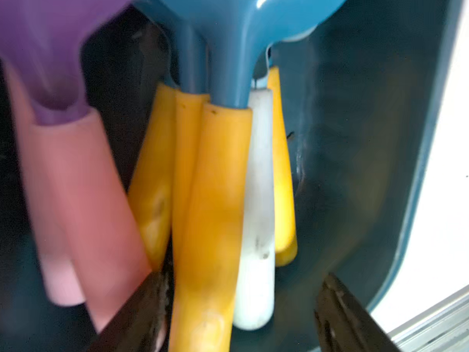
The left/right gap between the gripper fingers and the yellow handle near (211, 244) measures 1 cm left.
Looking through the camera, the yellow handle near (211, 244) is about 8 cm away.
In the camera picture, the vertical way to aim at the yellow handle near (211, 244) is up.
